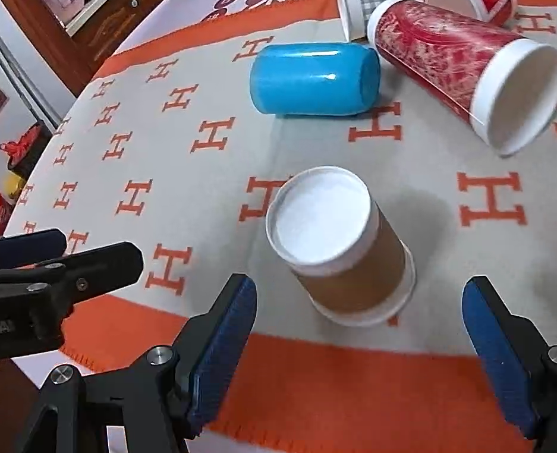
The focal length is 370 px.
Tell me if point 276,155 is farther away than point 59,286. Reply YES or NO.
YES.
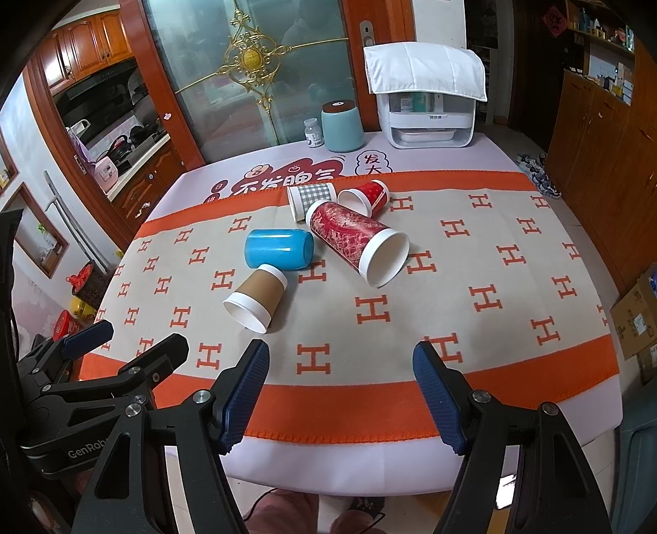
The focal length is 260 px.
Tell me if point 234,267 is farther away than point 147,237. Reply YES or NO.
NO.
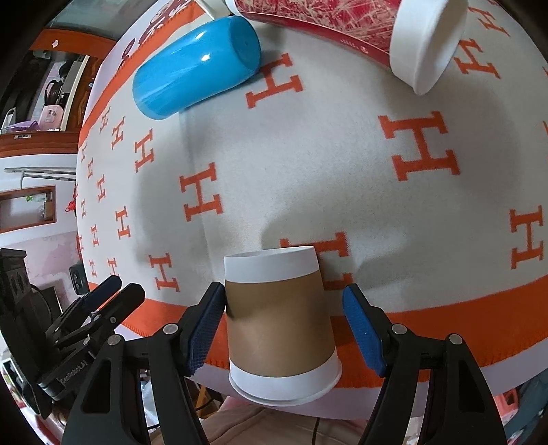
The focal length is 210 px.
Tell me if point 191,110 is farther away than point 414,327. Reply YES or NO.
YES.
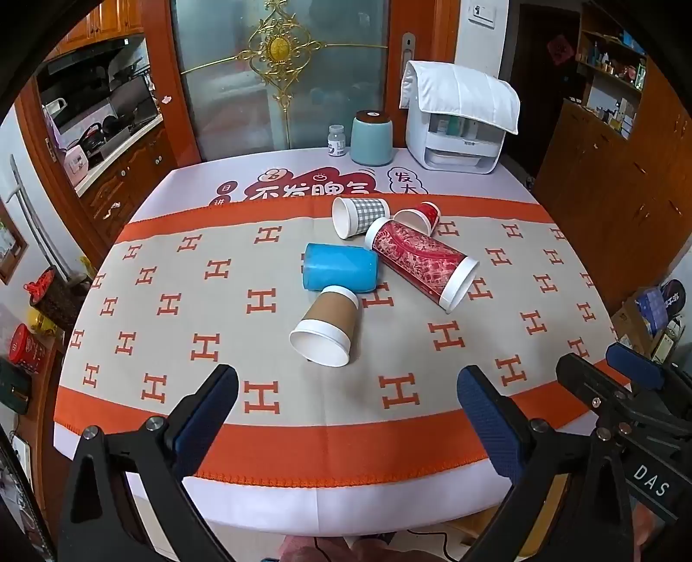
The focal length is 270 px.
Tell me if point 264,312 is farther away than point 332,432. Reply YES or NO.
YES.
